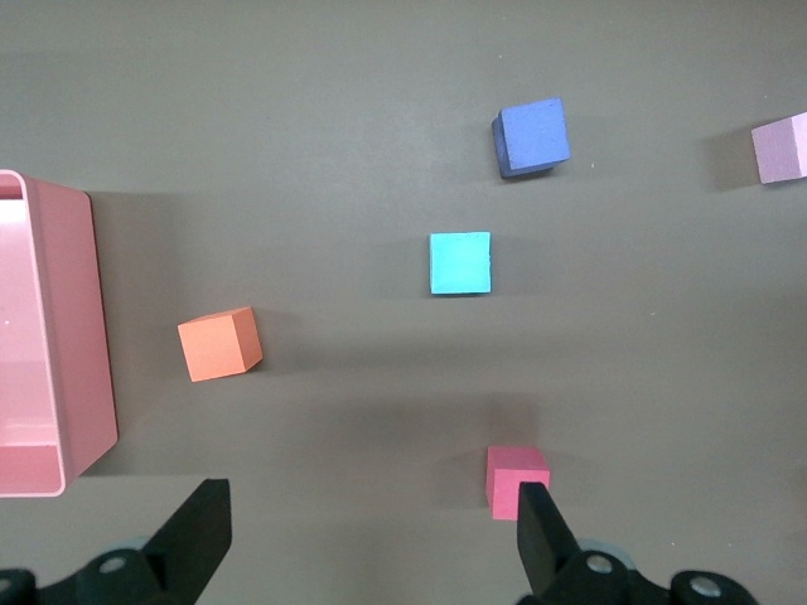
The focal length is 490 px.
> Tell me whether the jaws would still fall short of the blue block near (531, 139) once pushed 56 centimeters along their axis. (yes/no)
no
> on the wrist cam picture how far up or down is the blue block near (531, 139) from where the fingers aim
19.7 centimeters up
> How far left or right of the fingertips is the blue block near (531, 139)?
12.9 centimeters to the right
